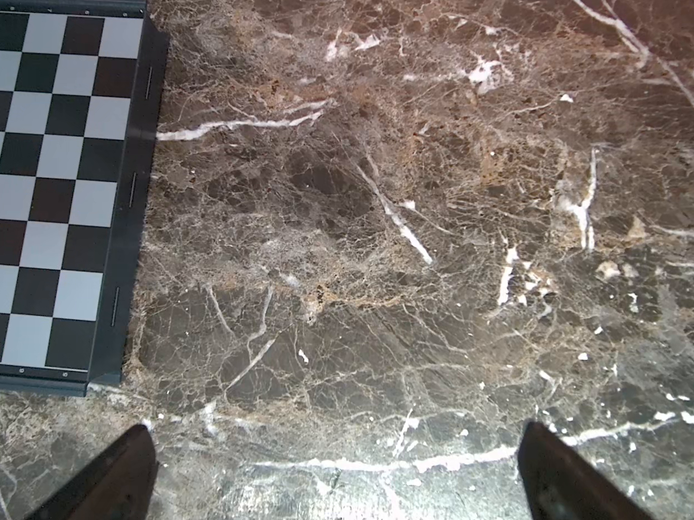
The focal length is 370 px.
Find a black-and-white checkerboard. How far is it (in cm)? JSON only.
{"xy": [15, 291], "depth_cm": 23.3}
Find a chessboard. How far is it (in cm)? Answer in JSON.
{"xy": [26, 259], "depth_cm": 23.6}
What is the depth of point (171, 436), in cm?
25.2
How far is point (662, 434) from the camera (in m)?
0.245
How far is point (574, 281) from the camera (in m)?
0.261
